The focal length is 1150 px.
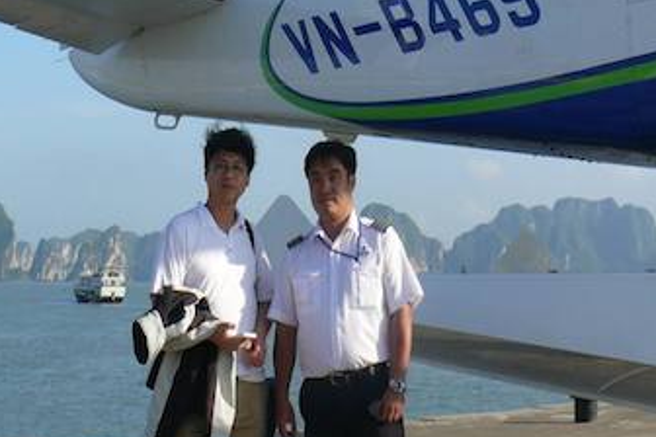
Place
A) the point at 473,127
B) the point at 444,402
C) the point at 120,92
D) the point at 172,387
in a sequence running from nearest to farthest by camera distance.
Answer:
1. the point at 172,387
2. the point at 473,127
3. the point at 120,92
4. the point at 444,402

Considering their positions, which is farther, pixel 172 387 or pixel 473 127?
pixel 473 127

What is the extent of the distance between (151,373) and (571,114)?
10.3 feet

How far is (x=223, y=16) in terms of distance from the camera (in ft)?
26.2

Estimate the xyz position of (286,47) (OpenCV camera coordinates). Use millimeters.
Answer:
(-277, -1122, 7564)

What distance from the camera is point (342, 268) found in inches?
170

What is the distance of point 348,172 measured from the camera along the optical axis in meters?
4.48

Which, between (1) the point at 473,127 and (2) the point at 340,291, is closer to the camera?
(2) the point at 340,291

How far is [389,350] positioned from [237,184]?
0.85 meters

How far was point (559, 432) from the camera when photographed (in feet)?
38.7

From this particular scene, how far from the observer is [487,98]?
6.67 meters

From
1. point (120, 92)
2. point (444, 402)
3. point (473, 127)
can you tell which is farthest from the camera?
point (444, 402)

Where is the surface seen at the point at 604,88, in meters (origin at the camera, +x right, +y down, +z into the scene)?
(1.45, -0.68, 6.21)

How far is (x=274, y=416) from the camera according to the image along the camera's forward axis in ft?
14.8

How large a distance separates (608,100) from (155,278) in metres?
3.03

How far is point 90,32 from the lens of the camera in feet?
26.0

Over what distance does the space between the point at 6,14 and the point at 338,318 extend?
14.1 ft

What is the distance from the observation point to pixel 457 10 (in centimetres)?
665

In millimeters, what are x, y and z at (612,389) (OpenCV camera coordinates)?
(1328, 802, 5584)

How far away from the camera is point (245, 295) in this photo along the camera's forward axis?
14.3ft

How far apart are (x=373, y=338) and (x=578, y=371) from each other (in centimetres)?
160

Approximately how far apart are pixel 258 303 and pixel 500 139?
2.82 meters
